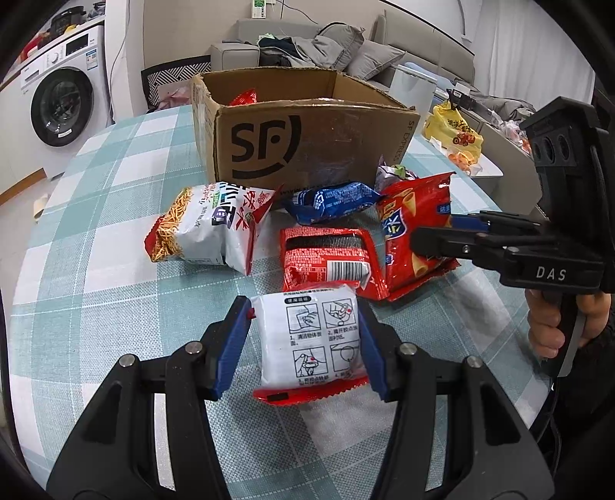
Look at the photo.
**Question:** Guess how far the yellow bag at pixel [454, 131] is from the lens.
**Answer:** 66.5 centimetres

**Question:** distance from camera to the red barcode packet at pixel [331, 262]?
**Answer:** 16.3 centimetres

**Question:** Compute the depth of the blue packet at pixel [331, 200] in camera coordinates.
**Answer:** 18.2 centimetres

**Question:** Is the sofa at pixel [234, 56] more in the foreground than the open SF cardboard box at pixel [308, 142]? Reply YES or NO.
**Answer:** NO

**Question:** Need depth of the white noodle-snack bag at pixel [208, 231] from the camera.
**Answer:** 14.6 centimetres

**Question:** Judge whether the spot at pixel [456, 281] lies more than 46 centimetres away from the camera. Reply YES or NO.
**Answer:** NO

